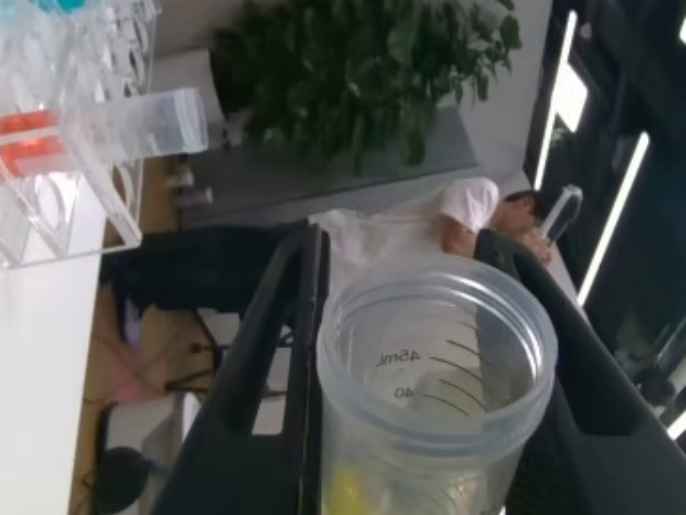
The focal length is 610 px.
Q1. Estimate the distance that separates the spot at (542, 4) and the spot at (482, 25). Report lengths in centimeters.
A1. 58.6 cm

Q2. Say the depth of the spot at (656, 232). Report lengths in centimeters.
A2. 449.4 cm

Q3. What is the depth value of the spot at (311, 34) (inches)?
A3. 109.8 in

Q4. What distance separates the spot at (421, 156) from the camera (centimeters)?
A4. 333.1 cm

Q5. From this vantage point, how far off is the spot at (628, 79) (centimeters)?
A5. 447.3 cm

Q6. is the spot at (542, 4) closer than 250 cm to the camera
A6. No

